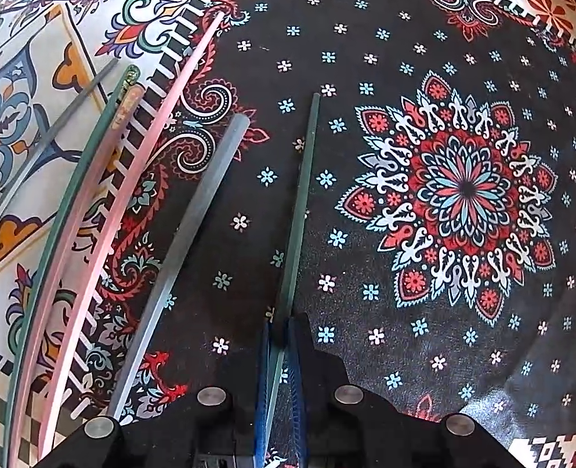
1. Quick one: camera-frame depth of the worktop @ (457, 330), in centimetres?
12.6 cm.
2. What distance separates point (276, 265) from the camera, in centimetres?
13.1 cm.
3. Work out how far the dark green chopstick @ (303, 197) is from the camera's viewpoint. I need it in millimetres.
135 mm.
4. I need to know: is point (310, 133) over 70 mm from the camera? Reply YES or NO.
YES.
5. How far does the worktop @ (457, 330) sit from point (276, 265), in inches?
3.0 in.
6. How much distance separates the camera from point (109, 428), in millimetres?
56 mm.
